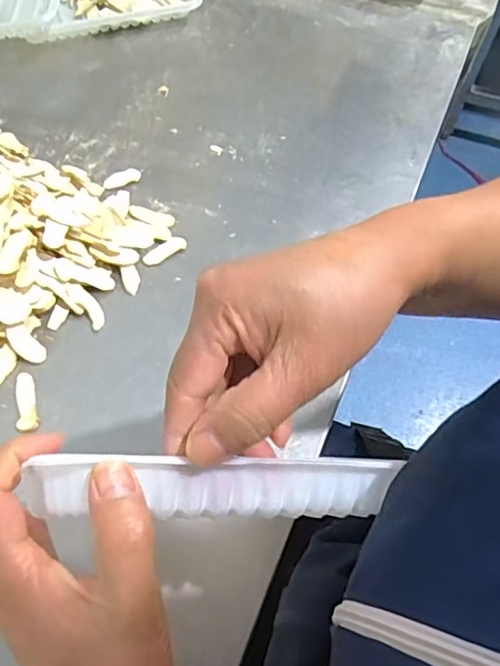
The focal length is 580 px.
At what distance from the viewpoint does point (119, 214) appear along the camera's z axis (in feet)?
1.841

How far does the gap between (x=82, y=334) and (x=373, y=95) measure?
479mm

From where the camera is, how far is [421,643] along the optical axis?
206mm

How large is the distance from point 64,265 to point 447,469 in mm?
377

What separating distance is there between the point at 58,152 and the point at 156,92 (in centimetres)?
16.0

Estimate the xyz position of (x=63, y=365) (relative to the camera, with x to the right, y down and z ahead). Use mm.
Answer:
(-162, 28, 478)

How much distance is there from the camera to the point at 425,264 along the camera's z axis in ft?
0.875

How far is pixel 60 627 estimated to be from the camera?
0.222 metres

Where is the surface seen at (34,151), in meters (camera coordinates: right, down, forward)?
(-0.245, -0.206, 0.622)

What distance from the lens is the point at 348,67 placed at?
762 millimetres

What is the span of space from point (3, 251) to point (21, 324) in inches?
2.46

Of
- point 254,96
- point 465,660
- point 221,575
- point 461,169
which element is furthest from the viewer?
point 461,169

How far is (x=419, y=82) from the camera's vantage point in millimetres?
746

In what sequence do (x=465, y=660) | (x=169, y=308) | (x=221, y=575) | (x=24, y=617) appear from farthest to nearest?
(x=169, y=308) > (x=221, y=575) > (x=24, y=617) > (x=465, y=660)

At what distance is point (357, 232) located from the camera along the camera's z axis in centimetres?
26.4

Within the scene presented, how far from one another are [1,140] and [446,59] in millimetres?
572

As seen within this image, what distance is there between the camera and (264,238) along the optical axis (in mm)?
575

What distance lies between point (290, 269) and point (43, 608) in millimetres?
171

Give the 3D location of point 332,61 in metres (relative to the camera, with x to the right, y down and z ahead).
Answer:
(0.102, -0.351, 0.757)

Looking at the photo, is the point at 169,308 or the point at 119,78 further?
the point at 119,78

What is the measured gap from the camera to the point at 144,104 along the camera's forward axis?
691mm

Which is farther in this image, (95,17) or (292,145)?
(95,17)
